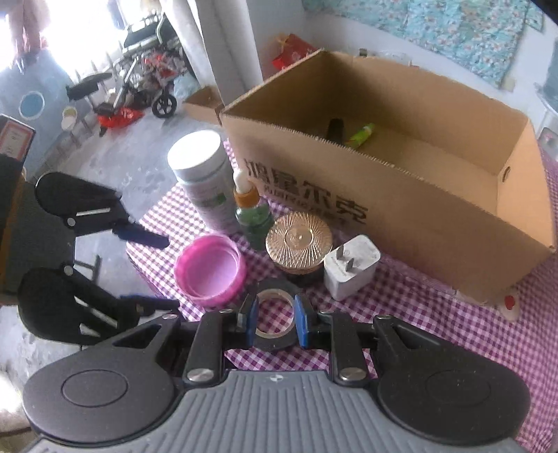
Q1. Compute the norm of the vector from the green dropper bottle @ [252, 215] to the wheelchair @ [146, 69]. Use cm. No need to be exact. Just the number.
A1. 157

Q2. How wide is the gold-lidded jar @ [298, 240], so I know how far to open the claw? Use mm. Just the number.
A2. 55

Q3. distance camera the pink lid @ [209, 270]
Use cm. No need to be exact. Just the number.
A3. 26

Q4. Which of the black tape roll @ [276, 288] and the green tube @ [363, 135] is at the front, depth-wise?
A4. black tape roll

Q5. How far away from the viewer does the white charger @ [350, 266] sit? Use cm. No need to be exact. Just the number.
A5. 20

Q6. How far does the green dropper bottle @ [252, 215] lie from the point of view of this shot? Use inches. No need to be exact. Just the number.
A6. 9

